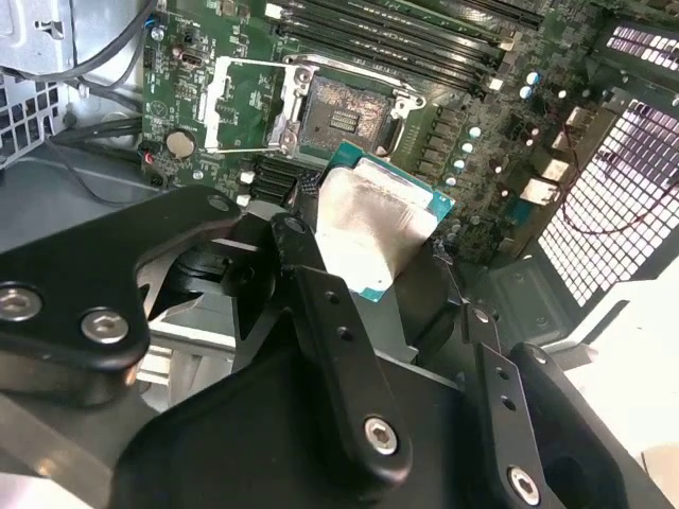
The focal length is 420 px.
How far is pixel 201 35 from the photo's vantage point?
0.902 feet

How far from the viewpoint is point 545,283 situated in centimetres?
29.1

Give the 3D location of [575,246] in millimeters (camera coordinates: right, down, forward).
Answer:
(157, -4, 276)

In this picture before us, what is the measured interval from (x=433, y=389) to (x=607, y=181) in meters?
0.241

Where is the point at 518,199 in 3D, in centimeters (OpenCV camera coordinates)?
(14.4, -4.2, 33.5)

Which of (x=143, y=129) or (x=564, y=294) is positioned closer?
(x=564, y=294)

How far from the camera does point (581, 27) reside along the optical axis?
265mm

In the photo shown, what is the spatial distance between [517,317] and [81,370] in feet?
0.908

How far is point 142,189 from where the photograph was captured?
0.329 meters

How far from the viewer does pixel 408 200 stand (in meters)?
0.140

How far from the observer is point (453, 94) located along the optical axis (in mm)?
293

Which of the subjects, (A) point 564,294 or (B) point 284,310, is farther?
(A) point 564,294

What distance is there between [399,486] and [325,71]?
273 mm

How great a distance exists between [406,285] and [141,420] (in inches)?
4.06

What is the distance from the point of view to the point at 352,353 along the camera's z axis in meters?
0.075

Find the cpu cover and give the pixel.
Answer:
(212, 106)

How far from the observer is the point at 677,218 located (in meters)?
0.207

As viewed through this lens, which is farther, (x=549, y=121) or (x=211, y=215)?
(x=549, y=121)
